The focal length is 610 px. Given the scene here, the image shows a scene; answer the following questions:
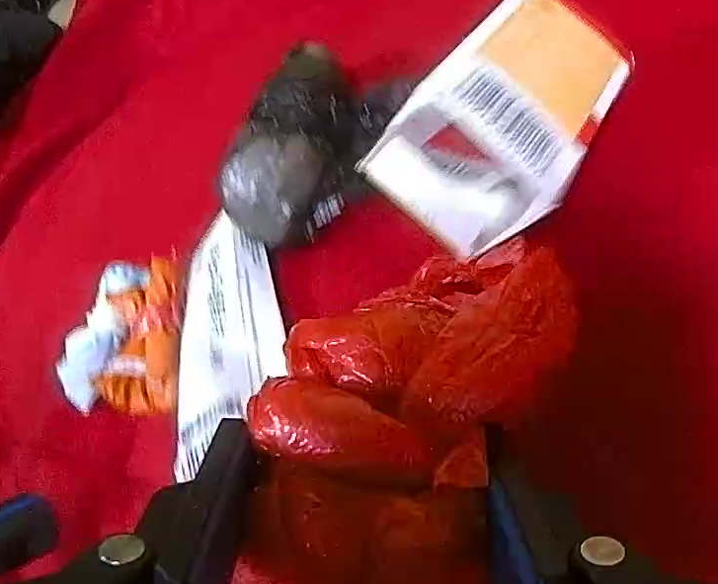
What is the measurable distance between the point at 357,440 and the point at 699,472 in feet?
0.295

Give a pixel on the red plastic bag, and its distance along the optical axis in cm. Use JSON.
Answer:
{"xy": [404, 368], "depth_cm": 11.0}

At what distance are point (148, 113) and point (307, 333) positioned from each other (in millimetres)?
404

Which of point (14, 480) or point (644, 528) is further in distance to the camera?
point (14, 480)

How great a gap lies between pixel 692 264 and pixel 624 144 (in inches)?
2.19

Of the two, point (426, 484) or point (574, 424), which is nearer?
point (426, 484)

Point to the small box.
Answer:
(503, 130)

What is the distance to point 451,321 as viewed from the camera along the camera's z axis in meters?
0.117

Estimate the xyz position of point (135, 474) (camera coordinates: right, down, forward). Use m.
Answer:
(-0.094, 0.078, 0.236)

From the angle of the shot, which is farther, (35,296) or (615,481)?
(35,296)

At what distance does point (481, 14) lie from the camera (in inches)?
11.13

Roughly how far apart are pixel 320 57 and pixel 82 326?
20.2cm

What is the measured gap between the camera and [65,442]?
277 mm

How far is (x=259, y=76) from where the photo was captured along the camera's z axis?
0.382 metres

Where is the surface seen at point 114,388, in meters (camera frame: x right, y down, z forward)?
(-0.112, 0.045, 0.260)

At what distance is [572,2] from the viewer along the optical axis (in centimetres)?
24.9

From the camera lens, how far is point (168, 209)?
1.129ft

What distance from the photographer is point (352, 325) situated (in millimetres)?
116

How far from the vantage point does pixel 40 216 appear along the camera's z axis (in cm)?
47.0
